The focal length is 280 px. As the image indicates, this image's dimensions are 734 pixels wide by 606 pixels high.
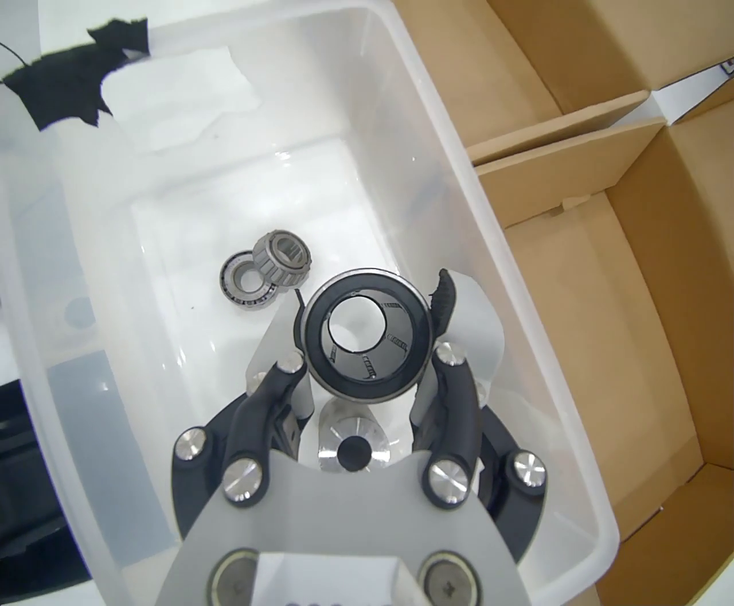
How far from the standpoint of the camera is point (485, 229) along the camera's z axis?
0.12 m

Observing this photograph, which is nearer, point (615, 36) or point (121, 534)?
point (121, 534)

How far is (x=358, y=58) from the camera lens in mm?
152

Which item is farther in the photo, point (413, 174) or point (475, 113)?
point (475, 113)

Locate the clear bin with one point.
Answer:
[459,172]

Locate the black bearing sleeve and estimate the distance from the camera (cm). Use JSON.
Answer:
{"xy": [395, 350], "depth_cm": 10.8}

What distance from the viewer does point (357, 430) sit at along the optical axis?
14.5 cm

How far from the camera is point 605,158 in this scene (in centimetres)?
18.4

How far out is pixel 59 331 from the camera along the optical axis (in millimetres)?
175

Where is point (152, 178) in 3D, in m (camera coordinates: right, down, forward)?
(-0.144, -0.080, 0.186)

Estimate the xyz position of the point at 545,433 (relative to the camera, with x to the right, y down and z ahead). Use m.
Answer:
(0.089, 0.066, 0.123)

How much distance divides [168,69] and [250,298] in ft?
0.41

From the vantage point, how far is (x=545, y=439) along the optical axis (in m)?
0.12

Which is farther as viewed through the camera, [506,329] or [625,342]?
[625,342]

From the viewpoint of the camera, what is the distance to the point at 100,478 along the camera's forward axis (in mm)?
168

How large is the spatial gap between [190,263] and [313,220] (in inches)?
3.63

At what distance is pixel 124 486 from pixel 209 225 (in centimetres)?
18.5

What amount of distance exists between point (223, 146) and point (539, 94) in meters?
0.28

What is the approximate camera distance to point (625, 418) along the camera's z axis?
0.696 ft
